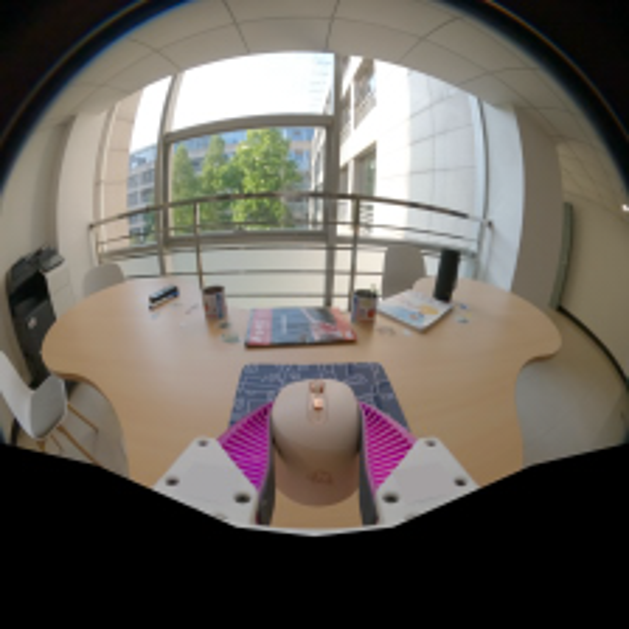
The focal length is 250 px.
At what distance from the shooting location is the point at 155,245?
1.901 m

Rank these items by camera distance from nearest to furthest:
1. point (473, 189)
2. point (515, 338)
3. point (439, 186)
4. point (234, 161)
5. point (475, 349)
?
1. point (475, 349)
2. point (515, 338)
3. point (234, 161)
4. point (473, 189)
5. point (439, 186)

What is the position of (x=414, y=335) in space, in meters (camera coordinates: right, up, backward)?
(0.279, -0.062, -0.653)

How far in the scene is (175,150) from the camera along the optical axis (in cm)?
157.4

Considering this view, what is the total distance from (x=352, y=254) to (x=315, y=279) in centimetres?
39.0

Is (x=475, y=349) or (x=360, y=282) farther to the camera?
(x=360, y=282)

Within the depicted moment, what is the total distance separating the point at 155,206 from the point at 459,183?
3112 millimetres

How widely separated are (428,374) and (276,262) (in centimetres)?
176.2

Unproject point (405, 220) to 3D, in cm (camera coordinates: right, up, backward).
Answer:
(82.1, 84.3, -200.6)

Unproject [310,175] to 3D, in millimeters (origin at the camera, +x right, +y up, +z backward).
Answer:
(-38, 1136, -1798)

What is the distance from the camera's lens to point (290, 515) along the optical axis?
233mm

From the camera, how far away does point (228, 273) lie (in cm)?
201.5

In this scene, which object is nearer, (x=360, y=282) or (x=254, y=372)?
(x=254, y=372)

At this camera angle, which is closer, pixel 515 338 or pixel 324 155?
pixel 515 338

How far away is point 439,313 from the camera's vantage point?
768mm

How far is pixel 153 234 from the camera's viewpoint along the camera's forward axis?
6.130 feet

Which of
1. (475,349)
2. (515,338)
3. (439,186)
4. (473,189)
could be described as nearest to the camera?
(475,349)

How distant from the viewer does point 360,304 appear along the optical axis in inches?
26.78

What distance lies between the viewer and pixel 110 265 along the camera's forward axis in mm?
1226

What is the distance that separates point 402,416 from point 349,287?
5.877 feet

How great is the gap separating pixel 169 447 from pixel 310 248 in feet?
6.169

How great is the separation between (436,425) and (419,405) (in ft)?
0.185

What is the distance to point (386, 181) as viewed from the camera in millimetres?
2041
